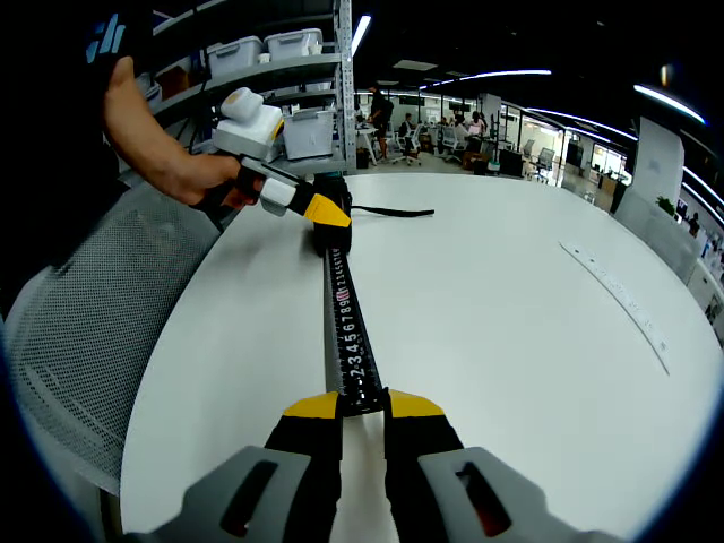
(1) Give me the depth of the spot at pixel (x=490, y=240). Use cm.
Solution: 31.5 centimetres
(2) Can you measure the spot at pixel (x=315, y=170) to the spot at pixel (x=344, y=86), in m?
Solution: 0.422 metres
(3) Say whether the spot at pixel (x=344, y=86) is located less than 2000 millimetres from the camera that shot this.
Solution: yep
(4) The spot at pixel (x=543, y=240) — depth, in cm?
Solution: 31.9 centimetres
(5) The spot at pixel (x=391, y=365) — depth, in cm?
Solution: 16.7 centimetres
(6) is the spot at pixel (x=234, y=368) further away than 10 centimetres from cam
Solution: yep
